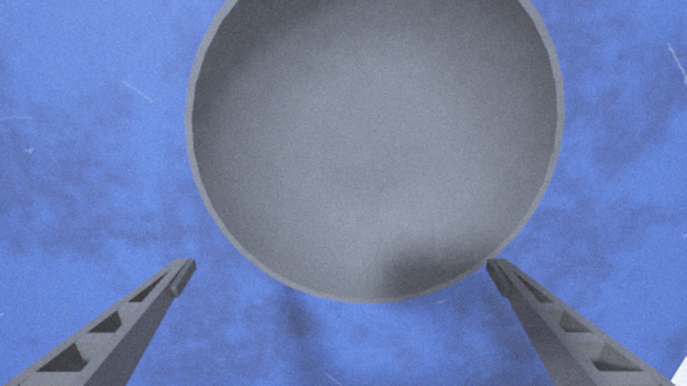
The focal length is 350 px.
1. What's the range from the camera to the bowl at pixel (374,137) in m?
0.184 m.
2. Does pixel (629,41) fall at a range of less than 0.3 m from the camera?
Yes.
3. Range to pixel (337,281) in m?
0.182 m.
